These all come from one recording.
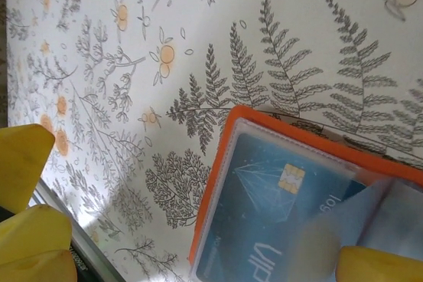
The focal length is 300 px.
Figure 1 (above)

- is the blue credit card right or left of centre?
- right
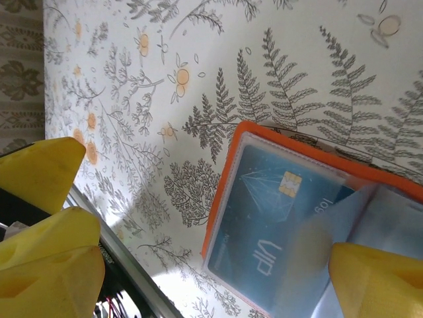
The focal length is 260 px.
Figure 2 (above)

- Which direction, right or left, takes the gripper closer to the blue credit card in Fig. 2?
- right
